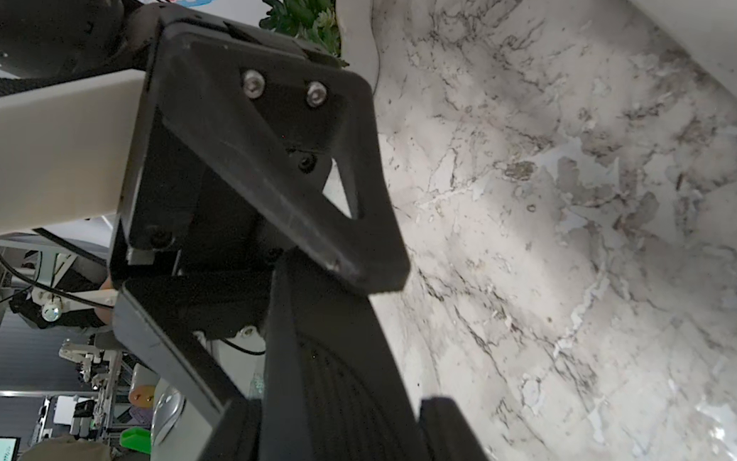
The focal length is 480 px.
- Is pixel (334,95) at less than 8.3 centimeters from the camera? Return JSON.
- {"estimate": false}
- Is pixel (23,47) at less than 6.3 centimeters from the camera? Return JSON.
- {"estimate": false}
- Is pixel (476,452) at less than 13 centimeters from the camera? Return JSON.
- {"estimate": true}
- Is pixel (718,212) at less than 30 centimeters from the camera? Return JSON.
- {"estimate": true}
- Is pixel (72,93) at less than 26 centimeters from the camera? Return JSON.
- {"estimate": true}
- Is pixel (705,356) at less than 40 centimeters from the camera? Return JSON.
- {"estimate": true}
